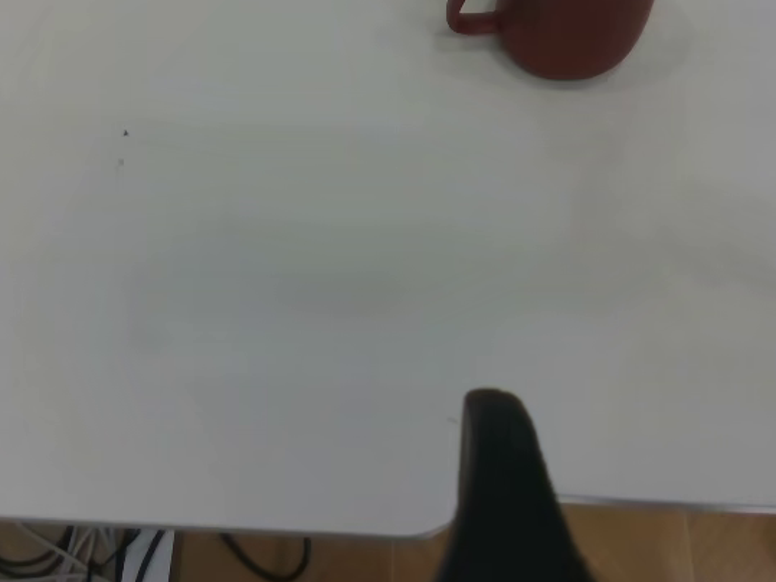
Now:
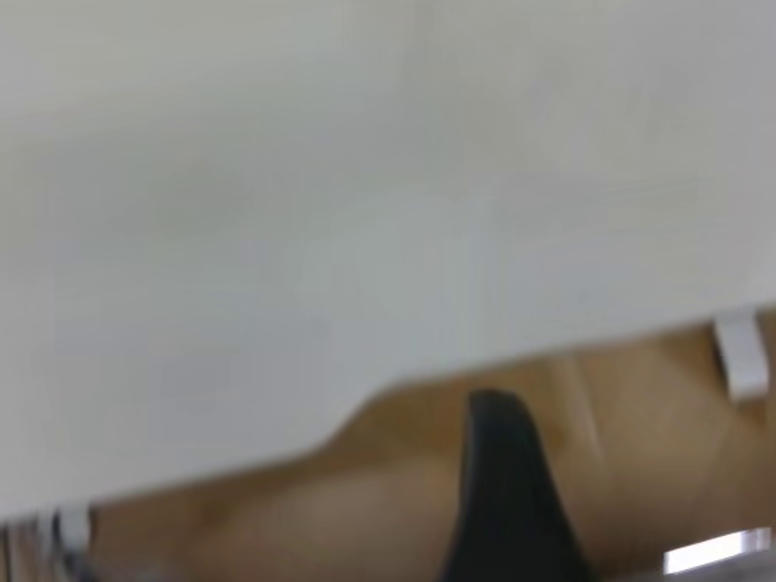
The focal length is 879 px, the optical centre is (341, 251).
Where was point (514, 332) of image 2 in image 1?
[639, 476]
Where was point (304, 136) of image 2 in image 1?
[467, 244]
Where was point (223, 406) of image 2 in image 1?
[337, 475]
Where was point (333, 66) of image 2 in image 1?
[507, 189]
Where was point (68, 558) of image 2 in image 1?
out of view
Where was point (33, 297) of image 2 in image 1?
[193, 333]
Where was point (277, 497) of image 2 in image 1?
out of view
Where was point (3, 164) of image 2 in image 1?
[197, 214]
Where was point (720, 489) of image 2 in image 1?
out of view
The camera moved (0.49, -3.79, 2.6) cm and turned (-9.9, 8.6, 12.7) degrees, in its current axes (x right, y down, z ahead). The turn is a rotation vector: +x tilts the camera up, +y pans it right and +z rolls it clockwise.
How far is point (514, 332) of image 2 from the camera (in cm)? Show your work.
In image 1: (639, 476)
Lens distortion: small
With the camera's turn undone = (639, 476) rotated by (9.9, -8.6, -12.7) degrees = (517, 263)
Disparity in y = 263 − 332 = -69 px
Pixels from centre = 263 − 251 = 12 px
Depth = (focal length × move down − pixels from centre × move ahead) / disparity = (879 × (-3.79) − 12 × 2.6) / (-69) = (-3331.41 − 31.2) / (-69) = -3362.61 / (-69) = 48.7 cm
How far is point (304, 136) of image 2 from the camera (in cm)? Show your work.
In image 1: (467, 244)
Lens distortion: small
With the camera's turn undone = (467, 244) rotated by (9.9, -8.6, -12.7) degrees = (314, 79)
Disparity in y = 79 − 136 = -57 px
Pixels from centre = 79 − 251 = -172 px
Depth = (focal length × move down − pixels from centre × move ahead) / disparity = (879 × (-3.79) − (-172) × 2.6) / (-57) = (-3331.41 − (-447.2)) / (-57) = -2884.21 / (-57) = 50.6 cm
